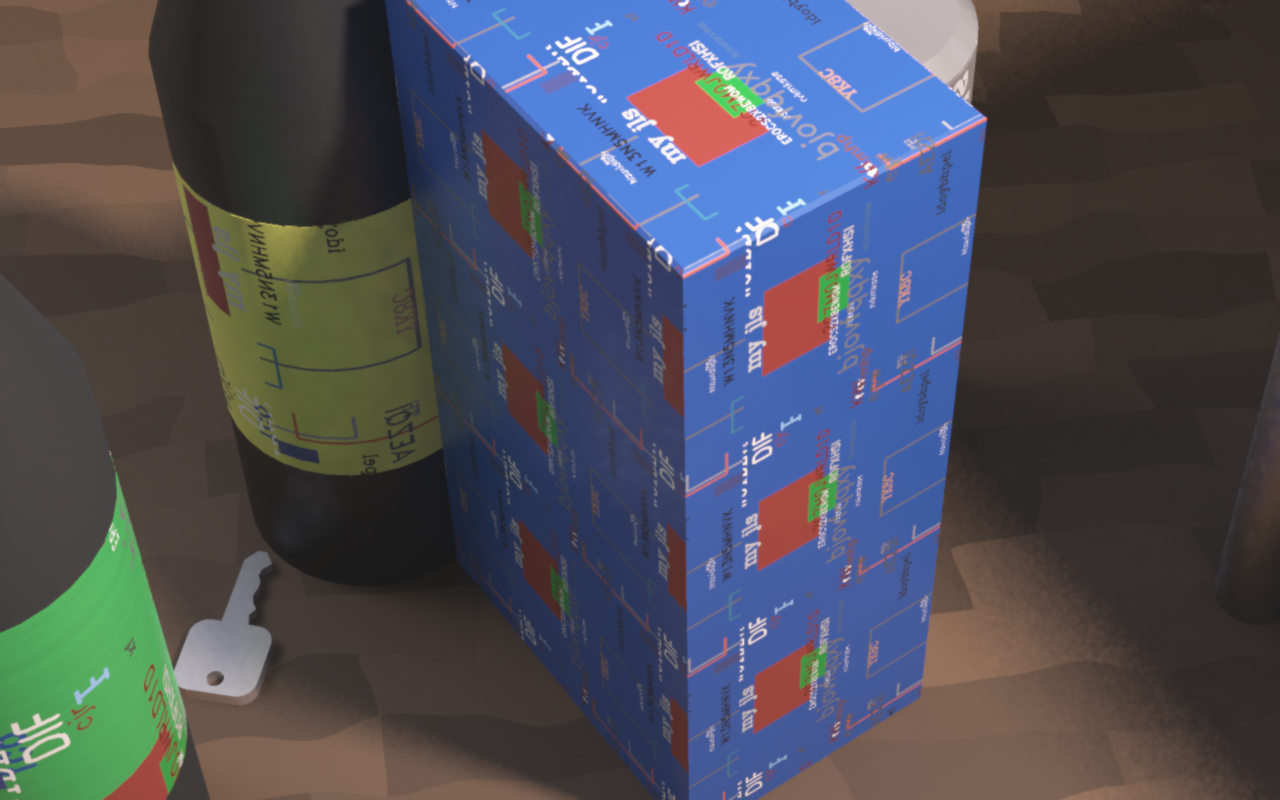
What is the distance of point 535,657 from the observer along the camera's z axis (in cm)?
54.1

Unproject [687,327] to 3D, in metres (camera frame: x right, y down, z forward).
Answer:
(0.008, -0.012, 0.390)

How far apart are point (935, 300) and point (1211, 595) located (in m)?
0.153

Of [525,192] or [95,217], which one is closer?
[525,192]

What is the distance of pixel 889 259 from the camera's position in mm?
413

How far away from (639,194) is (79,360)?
0.101m

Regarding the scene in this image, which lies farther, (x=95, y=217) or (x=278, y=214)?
(x=95, y=217)

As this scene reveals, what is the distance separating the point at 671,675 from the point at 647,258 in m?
0.111

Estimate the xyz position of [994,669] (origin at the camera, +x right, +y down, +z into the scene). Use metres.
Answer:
(0.078, 0.059, 0.536)

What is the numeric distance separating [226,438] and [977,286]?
0.623ft

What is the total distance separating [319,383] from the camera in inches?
19.78

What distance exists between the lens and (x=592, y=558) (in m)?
0.478

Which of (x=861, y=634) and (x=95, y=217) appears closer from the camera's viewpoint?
(x=861, y=634)

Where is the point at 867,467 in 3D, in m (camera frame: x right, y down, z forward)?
(0.042, 0.013, 0.453)

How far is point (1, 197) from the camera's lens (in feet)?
2.105

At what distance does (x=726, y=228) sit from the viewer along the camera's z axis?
15.22 inches

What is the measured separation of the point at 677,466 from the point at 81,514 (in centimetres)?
10.1

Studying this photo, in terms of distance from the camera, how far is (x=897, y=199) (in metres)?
0.403

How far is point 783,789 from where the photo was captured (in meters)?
0.517

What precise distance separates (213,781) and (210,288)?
0.107 meters

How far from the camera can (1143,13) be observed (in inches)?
26.78

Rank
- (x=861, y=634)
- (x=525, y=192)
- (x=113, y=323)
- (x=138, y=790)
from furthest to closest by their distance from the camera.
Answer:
(x=113, y=323), (x=861, y=634), (x=138, y=790), (x=525, y=192)

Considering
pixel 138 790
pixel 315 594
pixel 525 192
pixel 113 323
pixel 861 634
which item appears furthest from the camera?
pixel 113 323
